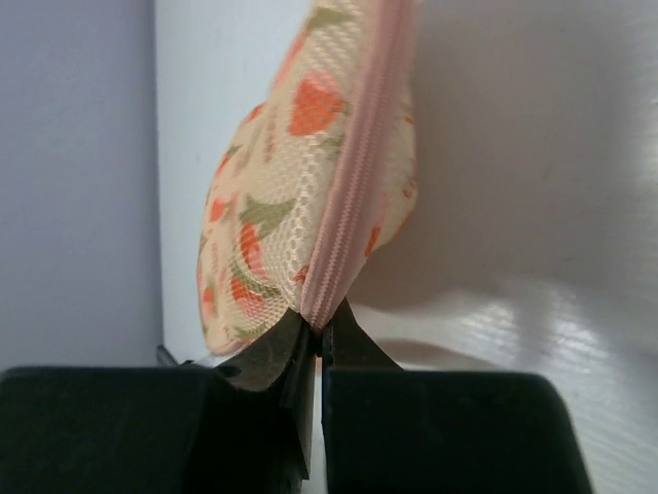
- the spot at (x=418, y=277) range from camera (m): 0.210
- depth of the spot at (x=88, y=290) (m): 0.676
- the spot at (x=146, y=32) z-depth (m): 0.695
